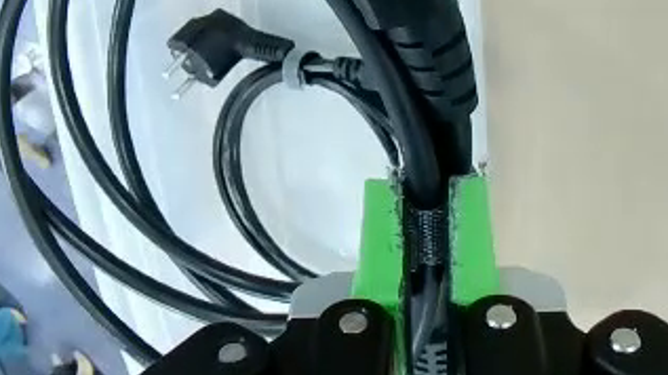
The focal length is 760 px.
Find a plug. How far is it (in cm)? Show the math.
Pixel: (213, 41)
Edges: (212, 13), (233, 68)
Size in the image = √((233 − 212)² + (68 − 13)²) = 59 px
Physical size ≈ 3.2 cm
Distance from the camera = focal length × physical size / size in the image = 760 × 3.2 / 59 = 41.2 cm
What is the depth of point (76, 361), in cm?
261.5
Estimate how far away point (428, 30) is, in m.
0.130
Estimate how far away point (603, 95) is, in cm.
36.1
